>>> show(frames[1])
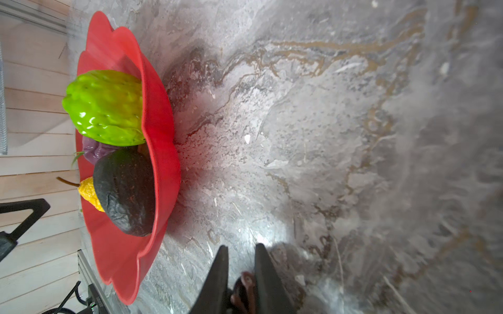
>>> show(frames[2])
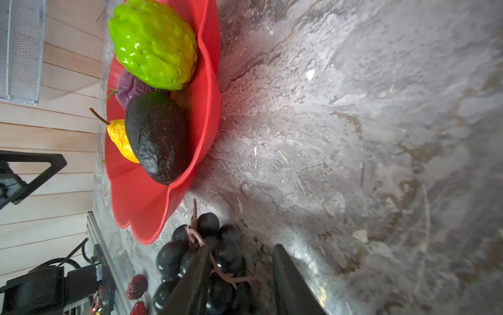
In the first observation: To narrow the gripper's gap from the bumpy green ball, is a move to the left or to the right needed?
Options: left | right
left

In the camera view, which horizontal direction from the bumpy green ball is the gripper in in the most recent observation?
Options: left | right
right

